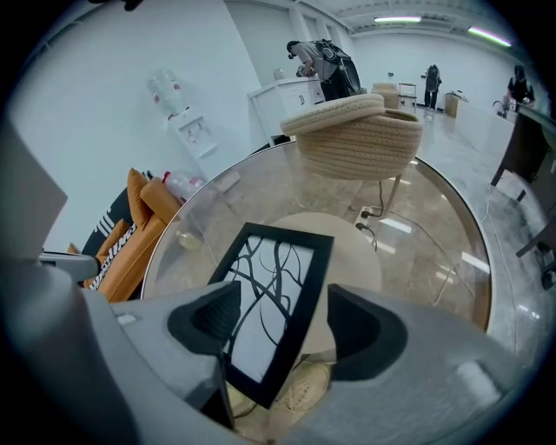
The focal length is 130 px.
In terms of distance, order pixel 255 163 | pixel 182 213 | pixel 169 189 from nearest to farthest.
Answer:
pixel 182 213 < pixel 255 163 < pixel 169 189

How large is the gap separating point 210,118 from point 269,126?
0.722 metres

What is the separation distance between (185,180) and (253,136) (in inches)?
40.40

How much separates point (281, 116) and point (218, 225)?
146.7 cm

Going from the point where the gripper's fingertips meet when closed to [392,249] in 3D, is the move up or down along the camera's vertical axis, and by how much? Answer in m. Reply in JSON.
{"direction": "down", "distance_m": 0.084}

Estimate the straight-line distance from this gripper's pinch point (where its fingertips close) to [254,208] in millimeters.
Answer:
388

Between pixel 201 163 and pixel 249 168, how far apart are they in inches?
36.89

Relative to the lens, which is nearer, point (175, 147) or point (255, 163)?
point (255, 163)

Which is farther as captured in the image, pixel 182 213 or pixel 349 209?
pixel 349 209

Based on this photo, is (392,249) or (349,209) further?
(349,209)

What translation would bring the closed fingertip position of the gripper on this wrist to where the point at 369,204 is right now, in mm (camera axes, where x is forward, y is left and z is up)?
(561, -493, 128)

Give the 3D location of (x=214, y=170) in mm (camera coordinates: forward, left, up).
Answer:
(1125, 664, 448)

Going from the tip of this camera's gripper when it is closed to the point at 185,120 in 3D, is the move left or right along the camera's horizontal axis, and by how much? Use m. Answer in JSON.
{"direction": "left", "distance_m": 0.793}

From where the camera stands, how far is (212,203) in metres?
0.392

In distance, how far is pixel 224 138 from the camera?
50.84 inches

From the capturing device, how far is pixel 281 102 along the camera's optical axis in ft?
3.707

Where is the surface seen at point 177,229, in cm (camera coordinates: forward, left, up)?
(30.7, 29.6, -3.4)

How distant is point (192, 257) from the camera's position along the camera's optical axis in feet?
1.128

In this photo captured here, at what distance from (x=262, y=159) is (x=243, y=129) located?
141.0 centimetres

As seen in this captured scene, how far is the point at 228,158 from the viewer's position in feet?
3.912

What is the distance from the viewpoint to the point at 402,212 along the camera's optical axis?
560 mm

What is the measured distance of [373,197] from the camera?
0.689m

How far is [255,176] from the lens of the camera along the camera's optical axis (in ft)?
1.386

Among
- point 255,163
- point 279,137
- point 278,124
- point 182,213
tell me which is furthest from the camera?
point 279,137

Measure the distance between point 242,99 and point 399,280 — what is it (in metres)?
2.075

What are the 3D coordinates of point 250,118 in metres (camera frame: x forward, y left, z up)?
(1.393, 0.418, 1.245)

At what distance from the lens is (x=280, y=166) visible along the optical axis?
423 millimetres
